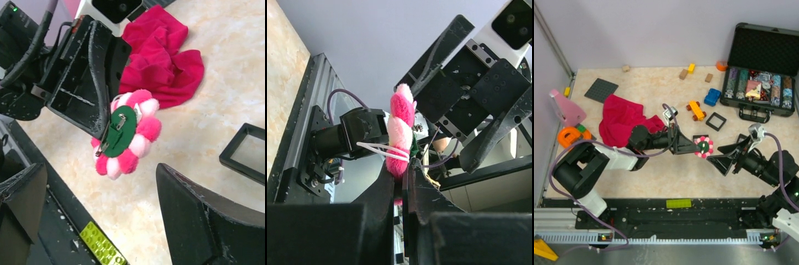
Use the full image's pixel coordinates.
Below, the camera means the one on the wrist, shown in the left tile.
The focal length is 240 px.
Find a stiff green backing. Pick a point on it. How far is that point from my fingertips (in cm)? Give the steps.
Where the fingertips would meet: pixel (99, 167), depth ~ 14.9 cm
Stiff green backing: pixel (123, 132), depth ~ 17.5 cm
Ahead = object depth - fingertip depth = 17.5 - 14.9 = 2.6 cm
Right of the fingertips ~ 1.7 cm
Down from the fingertips ~ -2.1 cm
Total distance = sqrt(ahead**2 + right**2 + down**2) = sqrt(2.6**2 + 1.7**2 + (-2.1)**2) = 3.7 cm
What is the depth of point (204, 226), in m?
0.077
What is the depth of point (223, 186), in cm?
33.9
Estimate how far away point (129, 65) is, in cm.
47.3
